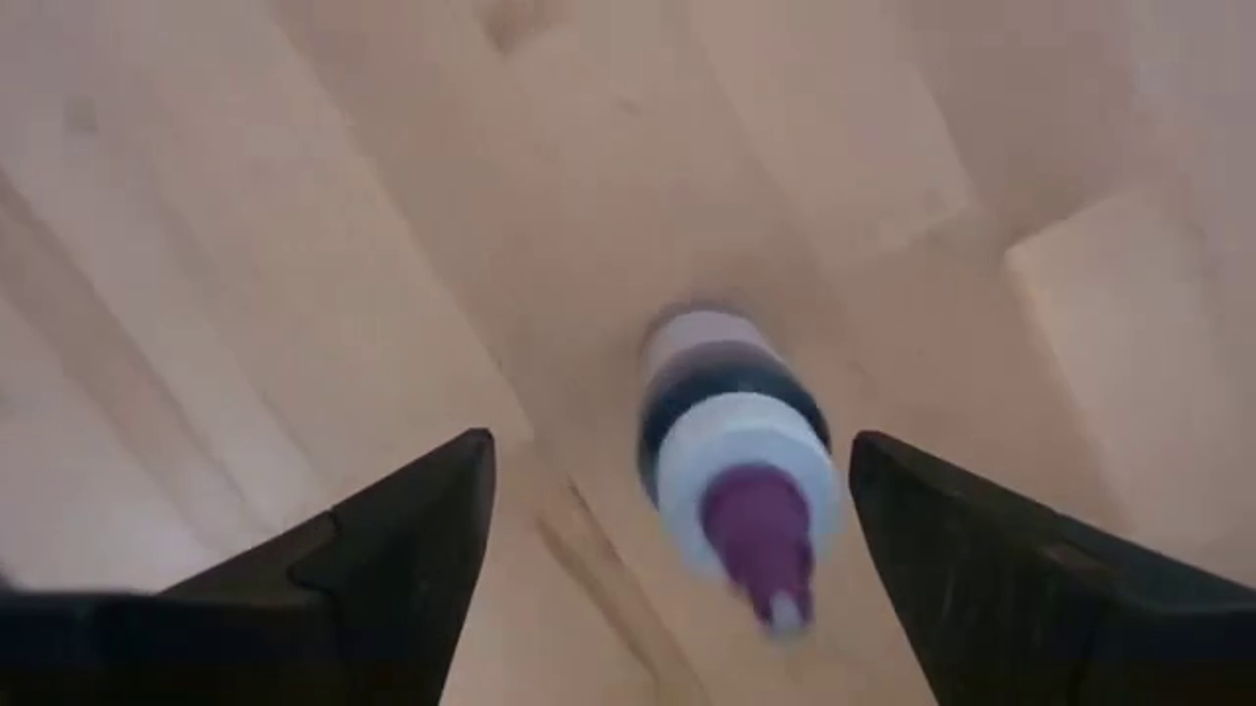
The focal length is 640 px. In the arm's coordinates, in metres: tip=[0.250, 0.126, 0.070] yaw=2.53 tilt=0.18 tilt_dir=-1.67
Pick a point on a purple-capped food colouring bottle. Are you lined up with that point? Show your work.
Purple-capped food colouring bottle: at (738, 477)
Spot straight below the gripper: (689, 454)
Offset right in the image ≈ 0.007 m
Offset up in the image ≈ 0.004 m
Image right, in the arm's axes = (cos(yaw), sin(yaw)) = (cos(2.53), sin(2.53)) = (-0.819, 0.574)
Image up, in the arm's axes = (-sin(yaw), cos(yaw)) = (-0.574, -0.819)
Move = offset right * image right + offset up * image up = 0.007 * (-0.819, 0.574) + 0.004 * (-0.574, -0.819) = (-0.008, 0.001) m
New position = tip + move = (0.250, 0.126) + (-0.008, 0.001) = (0.242, 0.127) m
Length of the move = sqrt((-0.008)^2 + 0.001^2) = 0.008 m
Lined up (within 0.02 m)? 0.008 < 0.02, so yes
